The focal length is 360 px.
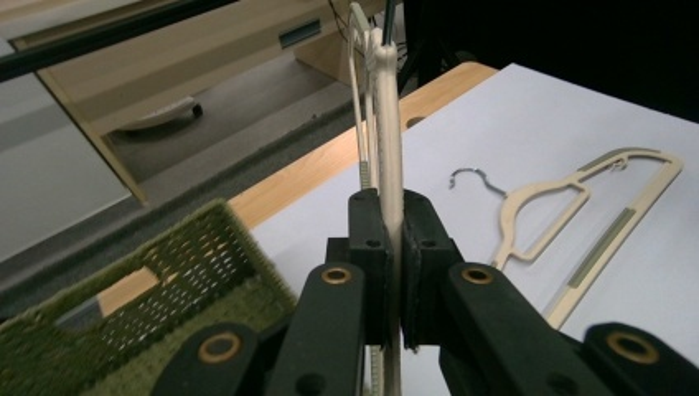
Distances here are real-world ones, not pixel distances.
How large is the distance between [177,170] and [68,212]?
42.7 centimetres

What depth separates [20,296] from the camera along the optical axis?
3.955 feet

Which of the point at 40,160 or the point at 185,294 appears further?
the point at 40,160

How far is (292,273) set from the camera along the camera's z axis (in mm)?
425

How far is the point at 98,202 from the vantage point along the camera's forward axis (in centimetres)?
132.8

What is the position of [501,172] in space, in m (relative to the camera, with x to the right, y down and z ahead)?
(0.217, -0.035, 0.503)

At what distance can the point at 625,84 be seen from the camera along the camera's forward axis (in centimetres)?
94.1

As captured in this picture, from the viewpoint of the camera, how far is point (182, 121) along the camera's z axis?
186.2 cm

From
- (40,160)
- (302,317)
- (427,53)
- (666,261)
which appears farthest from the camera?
(427,53)

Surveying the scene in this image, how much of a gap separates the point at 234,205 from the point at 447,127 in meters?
0.36

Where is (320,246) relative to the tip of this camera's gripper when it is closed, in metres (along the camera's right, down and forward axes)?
(-0.045, 0.055, 0.334)

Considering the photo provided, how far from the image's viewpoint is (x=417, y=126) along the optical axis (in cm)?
59.9

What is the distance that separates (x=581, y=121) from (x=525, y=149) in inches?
4.69

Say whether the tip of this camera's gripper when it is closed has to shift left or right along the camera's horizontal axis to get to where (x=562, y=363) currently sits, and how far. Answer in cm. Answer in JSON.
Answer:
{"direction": "right", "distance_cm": 1.9}

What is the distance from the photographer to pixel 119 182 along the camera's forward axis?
1348 millimetres

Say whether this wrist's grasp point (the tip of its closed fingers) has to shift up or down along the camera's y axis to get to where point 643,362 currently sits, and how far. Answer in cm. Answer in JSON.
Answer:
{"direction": "down", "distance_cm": 1.7}

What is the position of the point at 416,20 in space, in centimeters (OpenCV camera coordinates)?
(29.3, -75.9, 153.0)

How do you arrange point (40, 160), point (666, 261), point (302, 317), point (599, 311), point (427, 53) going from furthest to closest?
point (427, 53) → point (40, 160) → point (666, 261) → point (599, 311) → point (302, 317)

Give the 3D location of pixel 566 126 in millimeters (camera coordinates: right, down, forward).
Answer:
(343, -111, 557)

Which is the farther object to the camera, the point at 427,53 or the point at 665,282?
the point at 427,53

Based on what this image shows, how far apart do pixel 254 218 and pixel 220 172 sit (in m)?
1.12

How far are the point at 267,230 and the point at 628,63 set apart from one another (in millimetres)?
1015

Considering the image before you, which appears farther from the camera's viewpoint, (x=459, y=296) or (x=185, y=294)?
(x=185, y=294)

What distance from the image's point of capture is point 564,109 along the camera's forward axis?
0.59m

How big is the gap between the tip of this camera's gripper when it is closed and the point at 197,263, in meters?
0.31

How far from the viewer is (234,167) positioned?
5.096 ft

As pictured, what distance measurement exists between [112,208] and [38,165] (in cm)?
29.7
